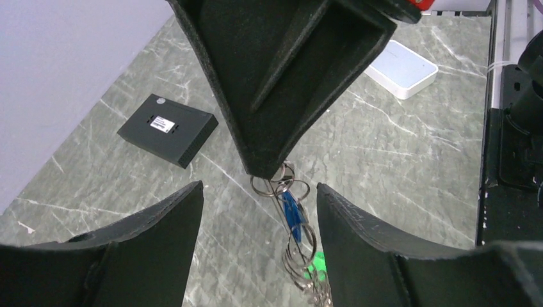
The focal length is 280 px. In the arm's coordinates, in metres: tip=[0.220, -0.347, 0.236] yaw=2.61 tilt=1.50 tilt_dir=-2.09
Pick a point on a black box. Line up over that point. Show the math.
Black box: at (168, 128)
Spot straight below the gripper: (259, 187)
Error right in the image ≈ -0.217 m
Error up in the image ≈ 0.234 m
Image right, in the arm's axes = (cos(yaw), sin(yaw)) = (cos(2.61), sin(2.61)) = (-0.862, 0.507)
Image up, in the arm's axes = (-sin(yaw), cos(yaw)) = (-0.507, -0.862)
Move = error right × image right + error up × image up = -0.217 × (-0.862, 0.507) + 0.234 × (-0.507, -0.862) = (0.068, -0.312) m
Goal = tip + move = (0.220, -0.347) + (0.068, -0.312) = (0.288, -0.659) m
Length of the move = √(0.068² + (-0.312)²) = 0.319 m
Lined up before moving (within 0.02 m)? 0.319 ≥ 0.02, so no
